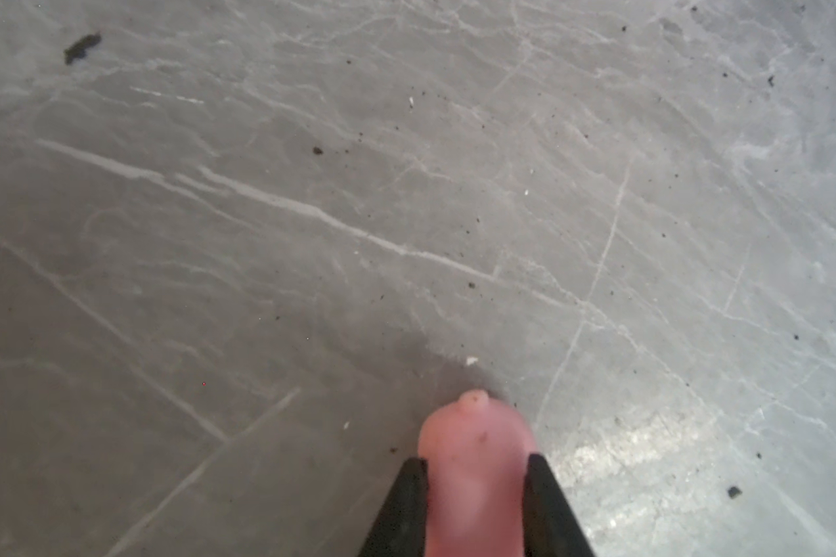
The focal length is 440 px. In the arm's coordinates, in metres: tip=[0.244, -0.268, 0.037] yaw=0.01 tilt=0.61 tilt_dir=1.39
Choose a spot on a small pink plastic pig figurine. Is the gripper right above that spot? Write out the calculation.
Small pink plastic pig figurine: pixel (475, 498)
Going straight down, the gripper lands at: (469, 476)
Offset right in the image ≈ 0.001 m
Offset up in the image ≈ -0.004 m
Image right, in the arm's axes = (cos(yaw), sin(yaw)) = (cos(0.01), sin(0.01)) = (1.000, 0.010)
Image up, in the arm's axes = (-sin(yaw), cos(yaw)) = (-0.010, 1.000)
Move = offset right · image right + offset up · image up = 0.001 · (1.000, 0.010) + (-0.004) · (-0.010, 1.000) = (0.001, -0.004) m
Goal = tip + move = (0.244, -0.268) + (0.001, -0.004) = (0.245, -0.272) m
Length of the move = √(0.001² + (-0.004)²) = 0.004 m
Lined up (within 0.02 m)? 0.004 < 0.02, so yes
